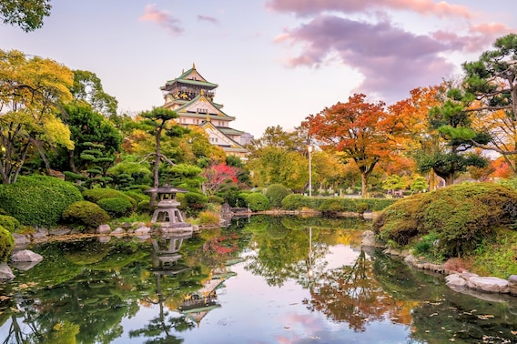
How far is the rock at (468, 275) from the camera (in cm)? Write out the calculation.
Opposite edges: (460, 273), (479, 276)
Real span: about 38.3 cm
Apparent span = sqrt((479 - 460)^2 + (276 - 273)^2) = 19 px
Focal length: about 380 px
Depth = focal length * real span / apparent span = 380 * 38.3 / 19 = 766.0 cm
